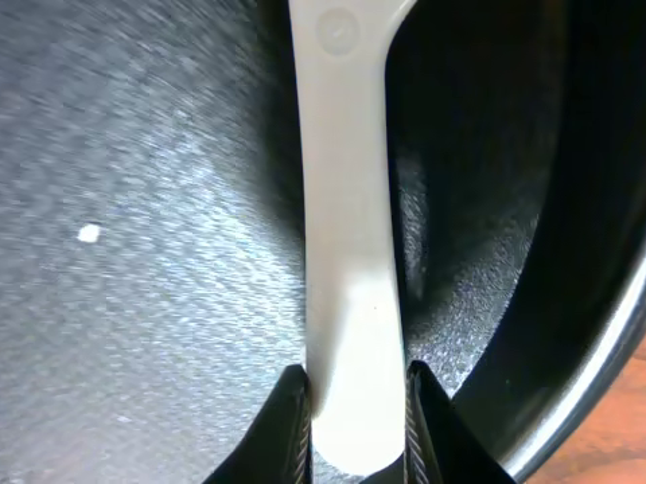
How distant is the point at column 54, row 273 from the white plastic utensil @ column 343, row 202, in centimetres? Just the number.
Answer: 6.8
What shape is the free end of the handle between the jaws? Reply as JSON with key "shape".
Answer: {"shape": "rounded"}
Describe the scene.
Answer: A close-up shows a pale, slender handle held between two dark gripper fingers. Beneath it is a dark, speckled surface with a small white speck, bordered by a curved dark wall with a shiny rim. A bit of reddish-orange surface shows at the lower right.
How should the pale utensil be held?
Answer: Gently but firmly, by its handle.
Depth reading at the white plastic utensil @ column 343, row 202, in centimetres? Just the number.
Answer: 8.1
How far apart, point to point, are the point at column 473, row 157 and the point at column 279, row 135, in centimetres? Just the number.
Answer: 3.6
